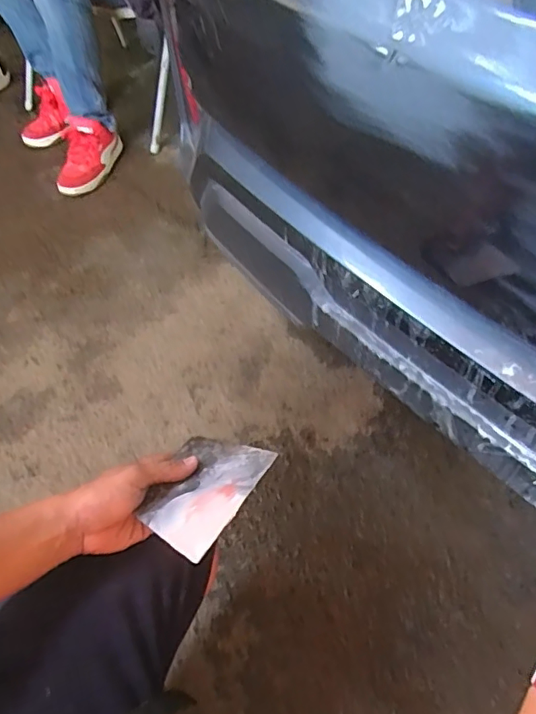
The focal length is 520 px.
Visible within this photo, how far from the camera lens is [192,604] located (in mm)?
553

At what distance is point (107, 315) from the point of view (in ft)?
3.963

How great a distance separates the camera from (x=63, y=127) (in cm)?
156.8

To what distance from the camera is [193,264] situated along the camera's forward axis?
1362 millimetres

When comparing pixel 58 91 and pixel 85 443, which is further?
pixel 58 91

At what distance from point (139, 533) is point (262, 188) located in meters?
0.382

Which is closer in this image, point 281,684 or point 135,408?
point 281,684

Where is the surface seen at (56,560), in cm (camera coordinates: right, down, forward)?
(-19.6, 18.9, 47.8)

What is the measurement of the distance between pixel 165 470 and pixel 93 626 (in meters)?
0.159

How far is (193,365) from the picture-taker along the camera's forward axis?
1159mm

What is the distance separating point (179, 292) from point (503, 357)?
956 mm

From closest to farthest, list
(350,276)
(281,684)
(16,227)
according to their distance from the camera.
(350,276)
(281,684)
(16,227)

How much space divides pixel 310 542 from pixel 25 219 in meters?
1.161

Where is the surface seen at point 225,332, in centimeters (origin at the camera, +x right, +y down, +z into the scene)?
(-9.5, -5.4, 117.6)

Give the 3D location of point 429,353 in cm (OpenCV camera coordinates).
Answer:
(14.4, -0.2, 46.2)

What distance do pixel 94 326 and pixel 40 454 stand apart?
32.4 centimetres

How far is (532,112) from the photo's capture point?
0.278m

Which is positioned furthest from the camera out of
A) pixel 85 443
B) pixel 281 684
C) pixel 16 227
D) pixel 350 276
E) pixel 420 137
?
pixel 16 227

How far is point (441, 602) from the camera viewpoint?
825 millimetres

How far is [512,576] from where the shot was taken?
0.865 meters

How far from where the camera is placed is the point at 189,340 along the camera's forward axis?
1189 millimetres

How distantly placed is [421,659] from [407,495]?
261 millimetres

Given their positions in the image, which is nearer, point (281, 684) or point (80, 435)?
point (281, 684)
